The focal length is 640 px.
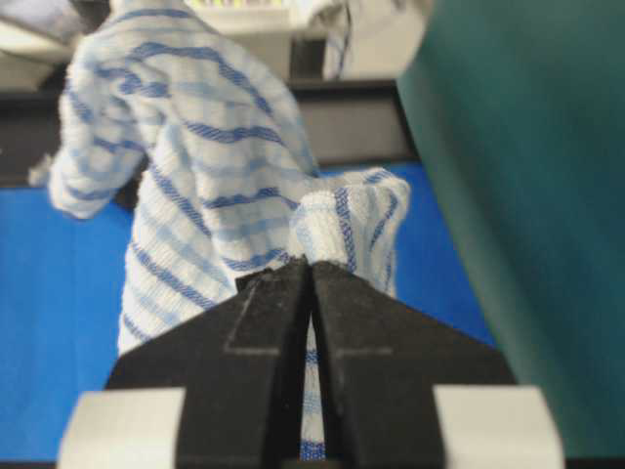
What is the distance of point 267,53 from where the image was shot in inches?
39.86

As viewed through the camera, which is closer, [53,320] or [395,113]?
[53,320]

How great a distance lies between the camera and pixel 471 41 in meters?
0.674

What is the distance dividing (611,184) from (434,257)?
0.863 ft

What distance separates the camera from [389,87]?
2.898 feet

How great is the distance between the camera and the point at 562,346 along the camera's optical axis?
0.089m

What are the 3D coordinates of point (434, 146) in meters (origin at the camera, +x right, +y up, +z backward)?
(0.155, 0.120, -0.783)

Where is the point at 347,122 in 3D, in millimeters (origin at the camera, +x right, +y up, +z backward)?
(51, 161, -845)

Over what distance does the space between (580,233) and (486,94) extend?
19.6cm

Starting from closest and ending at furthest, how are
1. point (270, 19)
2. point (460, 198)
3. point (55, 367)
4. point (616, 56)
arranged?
1. point (55, 367)
2. point (616, 56)
3. point (460, 198)
4. point (270, 19)

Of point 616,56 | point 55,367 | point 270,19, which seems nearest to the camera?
point 55,367

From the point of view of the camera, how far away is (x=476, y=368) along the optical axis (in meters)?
0.088

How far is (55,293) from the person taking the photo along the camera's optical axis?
63.7cm

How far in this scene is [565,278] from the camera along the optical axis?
55.7cm

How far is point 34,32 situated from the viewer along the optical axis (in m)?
0.897

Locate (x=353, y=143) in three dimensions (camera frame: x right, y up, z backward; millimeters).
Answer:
(58, 130, -823)

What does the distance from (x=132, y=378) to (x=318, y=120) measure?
77.7 cm

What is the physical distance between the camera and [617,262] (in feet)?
1.606

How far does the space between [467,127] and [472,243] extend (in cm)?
12.9

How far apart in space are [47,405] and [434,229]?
701mm

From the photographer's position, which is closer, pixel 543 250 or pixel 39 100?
pixel 543 250

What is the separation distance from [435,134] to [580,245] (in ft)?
0.955

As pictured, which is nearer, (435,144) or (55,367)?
(55,367)
